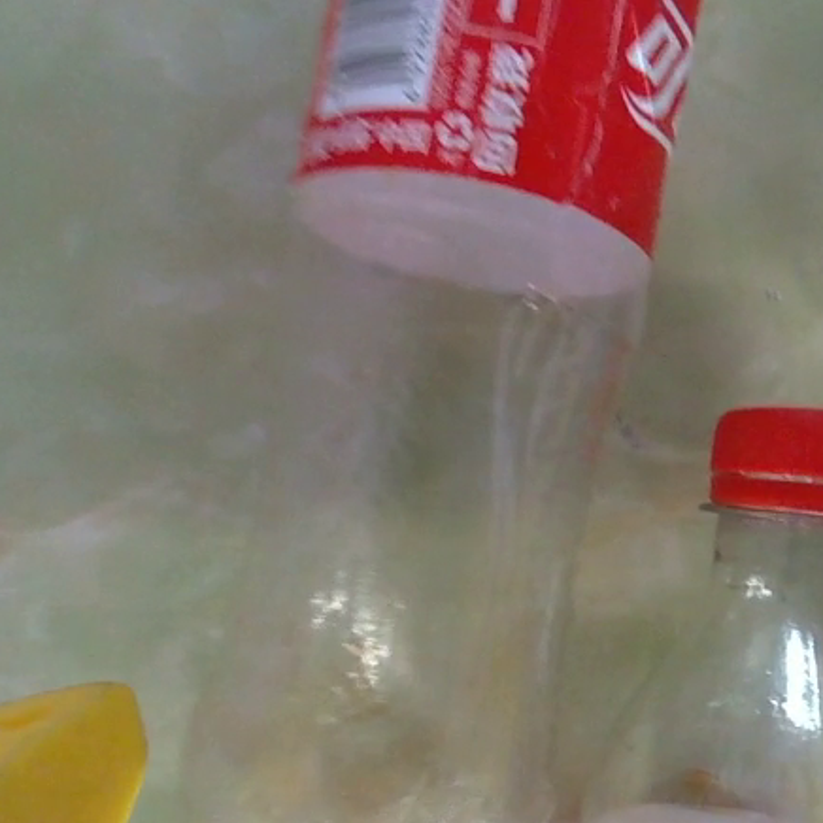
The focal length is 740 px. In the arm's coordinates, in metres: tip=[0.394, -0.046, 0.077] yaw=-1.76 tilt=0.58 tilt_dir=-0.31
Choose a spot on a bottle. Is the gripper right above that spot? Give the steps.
Bottle: pixel (489, 129)
Where the gripper would land: (480, 604)
Error right in the picture ≈ -0.003 m
Error up in the picture ≈ 0.072 m
Picture right, in the arm's axes = (cos(yaw), sin(yaw)) = (cos(-1.76), sin(-1.76)) = (-0.188, -0.982)
Picture up, in the arm's axes = (-sin(yaw), cos(yaw)) = (0.982, -0.188)
Move = error right × picture right + error up × picture up = -0.003 × (-0.188, -0.982) + 0.072 × (0.982, -0.188) = (0.071, -0.011) m
New position = tip + move = (0.394, -0.046) + (0.071, -0.011) = (0.465, -0.057) m
Distance to move = √(0.071² + (-0.011)²) = 0.072 m
Lined up (within 0.02 m)? 0.072 ≥ 0.02, so no
